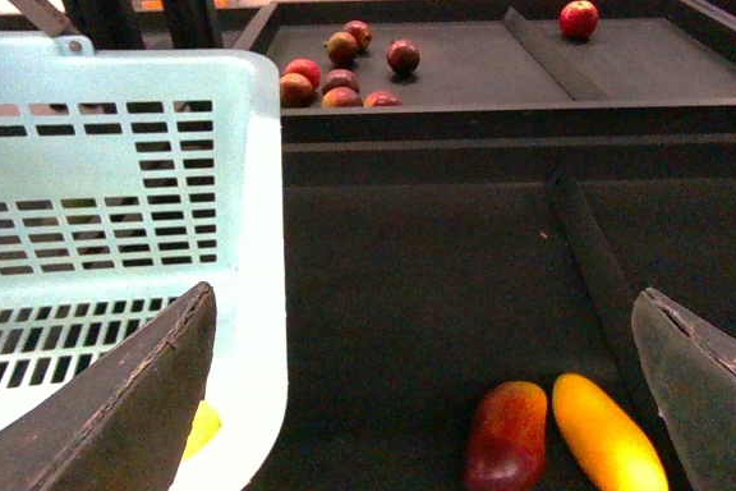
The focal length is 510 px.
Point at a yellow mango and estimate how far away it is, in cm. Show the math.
Pixel: (607, 435)
Edge pixels: (577, 460), (632, 419)
Size in pixels = √((632 − 577)² + (460 − 419)²) = 69 px
True size ≈ 6.3 cm
Distance = focal length × true size ÷ size in pixels = 510 × 6.3 ÷ 69 = 46.6 cm
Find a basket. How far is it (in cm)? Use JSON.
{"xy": [125, 197], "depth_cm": 39.0}
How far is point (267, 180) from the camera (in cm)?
26.7
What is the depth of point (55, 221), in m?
0.392
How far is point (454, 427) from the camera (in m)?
0.477
